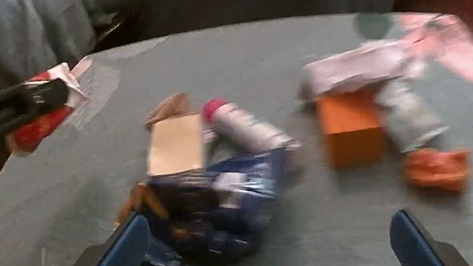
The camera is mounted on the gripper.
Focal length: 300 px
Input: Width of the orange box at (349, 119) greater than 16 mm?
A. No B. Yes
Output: B
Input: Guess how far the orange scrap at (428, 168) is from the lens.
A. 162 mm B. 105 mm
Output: A
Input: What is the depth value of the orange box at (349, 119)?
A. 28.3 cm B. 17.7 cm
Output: B
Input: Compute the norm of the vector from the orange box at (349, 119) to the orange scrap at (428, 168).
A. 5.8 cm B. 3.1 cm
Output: A
